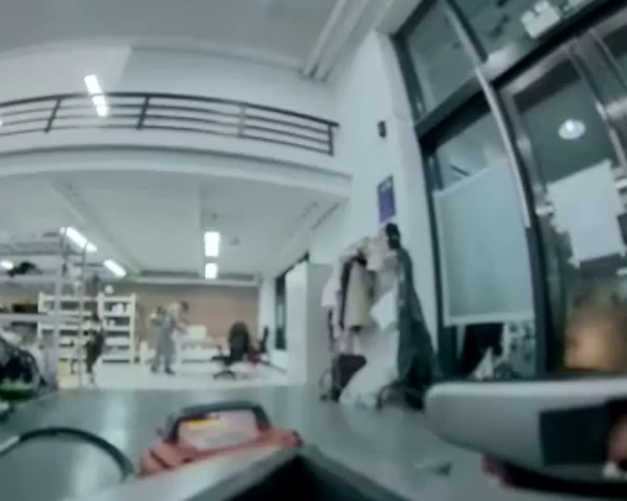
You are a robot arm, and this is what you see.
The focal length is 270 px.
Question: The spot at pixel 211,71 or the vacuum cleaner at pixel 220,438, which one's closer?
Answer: The vacuum cleaner at pixel 220,438

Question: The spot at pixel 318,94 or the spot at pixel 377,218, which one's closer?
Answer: The spot at pixel 377,218

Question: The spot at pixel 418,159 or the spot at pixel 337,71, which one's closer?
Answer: The spot at pixel 418,159

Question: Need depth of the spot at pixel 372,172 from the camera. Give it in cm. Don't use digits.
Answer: Two hundred ninety-seven centimetres

